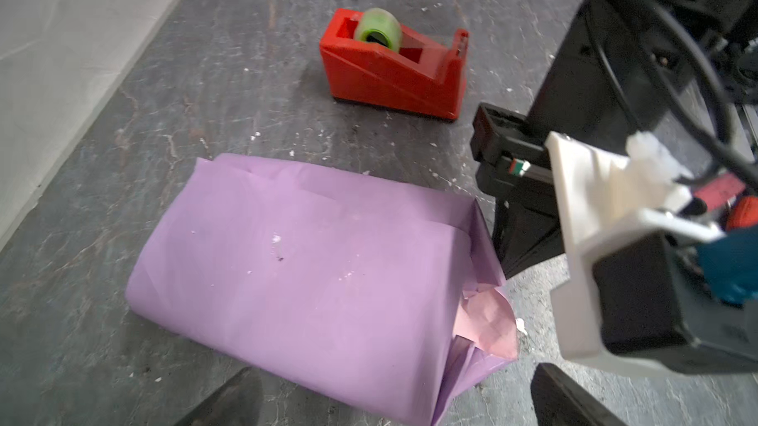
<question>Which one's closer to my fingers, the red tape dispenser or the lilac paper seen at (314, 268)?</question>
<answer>lilac paper</answer>
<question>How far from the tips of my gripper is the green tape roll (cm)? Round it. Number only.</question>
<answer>29</answer>
